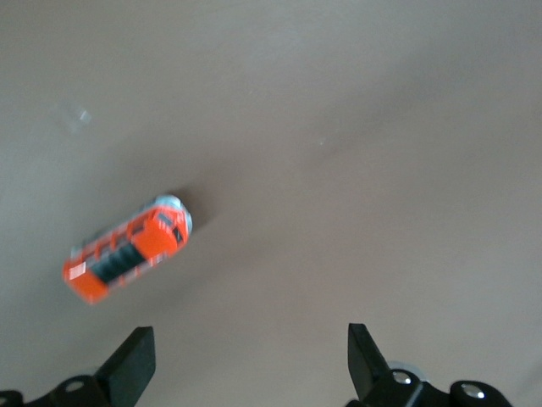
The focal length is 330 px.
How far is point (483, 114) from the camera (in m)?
0.369
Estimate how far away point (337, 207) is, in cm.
37.9
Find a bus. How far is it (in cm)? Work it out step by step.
Position in the image: (124, 250)
Edges: (68, 285), (187, 212)
Size in pixels = √((187 - 68)² + (285 - 212)²) = 140 px
Physical size ≈ 12.8 cm
Depth = focal length · physical size / size in pixels = 330 · 12.8 / 140 = 30.2 cm
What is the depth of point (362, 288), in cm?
42.3
